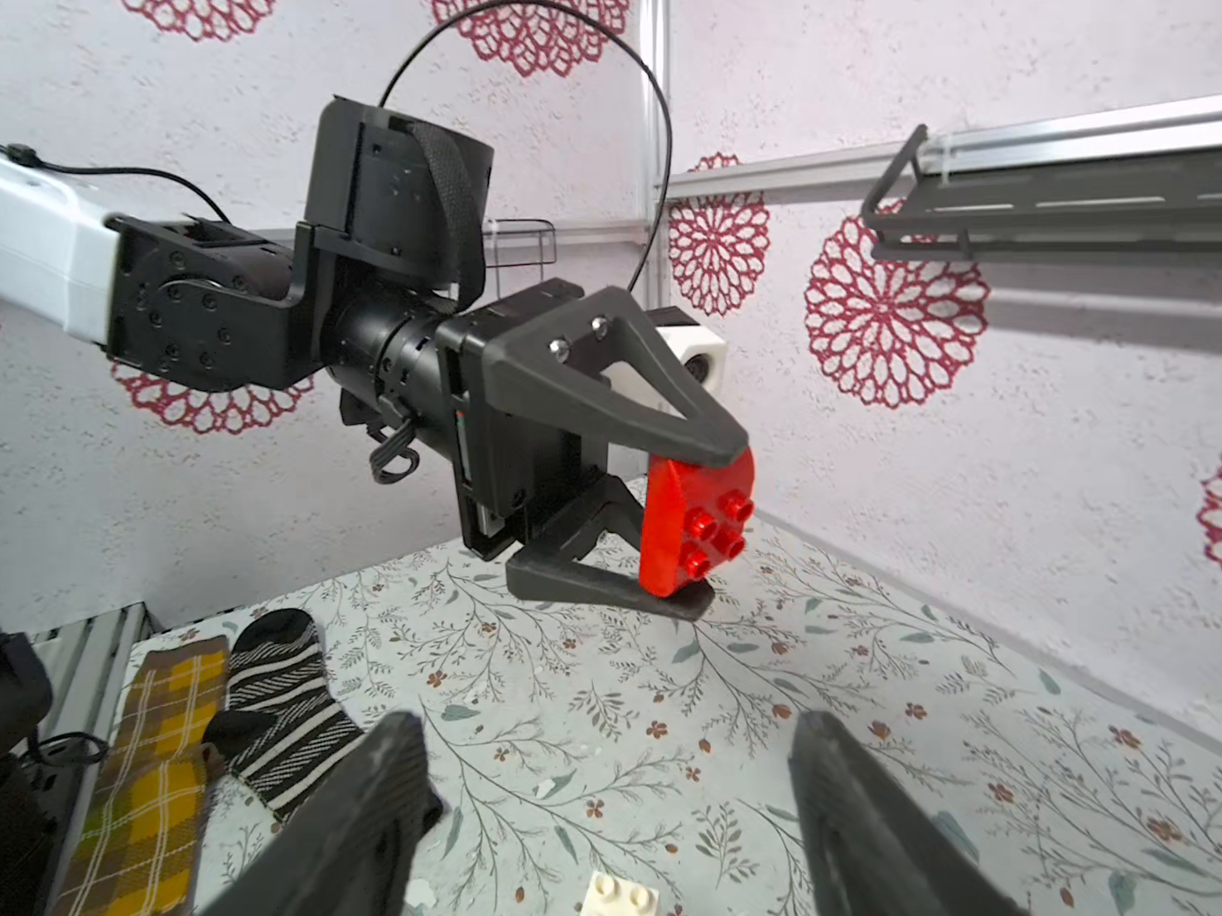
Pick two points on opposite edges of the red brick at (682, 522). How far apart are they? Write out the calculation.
Real size ≈ 3.5 cm
Endpoints: (643, 521), (746, 524)
Apparent size = √((746 − 643)² + (524 − 521)²) = 103 px
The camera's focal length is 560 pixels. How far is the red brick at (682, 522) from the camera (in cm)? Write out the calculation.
Depth = focal length × real size ÷ apparent size = 560 × 3.5 ÷ 103 = 19.0 cm
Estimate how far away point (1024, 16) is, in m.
0.466
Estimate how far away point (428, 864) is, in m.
0.363
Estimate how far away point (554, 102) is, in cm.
77.3
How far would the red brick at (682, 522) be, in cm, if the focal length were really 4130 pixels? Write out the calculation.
Depth = focal length × real size ÷ apparent size = 4130 × 3.5 ÷ 103 = 140.3 cm
